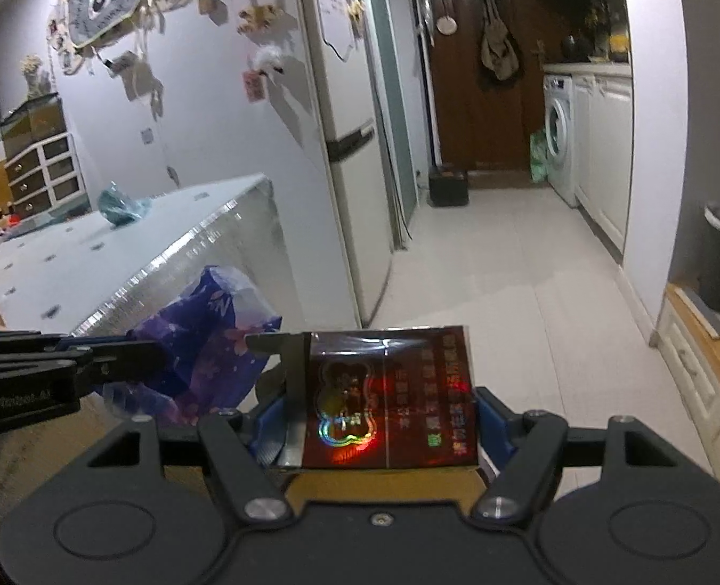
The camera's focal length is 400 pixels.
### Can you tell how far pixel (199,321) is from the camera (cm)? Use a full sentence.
Pixel (199,321) appears at a camera distance of 20.2 centimeters.

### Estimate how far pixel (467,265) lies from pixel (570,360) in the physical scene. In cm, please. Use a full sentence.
Going straight from pixel (570,360) to pixel (467,265) covers 77.4 centimeters.

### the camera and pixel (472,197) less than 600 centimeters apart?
Yep

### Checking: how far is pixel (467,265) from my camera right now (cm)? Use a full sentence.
The z-distance from the camera to pixel (467,265) is 182.8 centimeters.

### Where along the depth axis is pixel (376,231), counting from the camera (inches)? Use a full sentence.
The camera is separated from pixel (376,231) by 65.1 inches.

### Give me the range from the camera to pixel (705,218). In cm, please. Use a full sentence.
From the viewpoint of this photo, pixel (705,218) is 78.5 centimeters away.

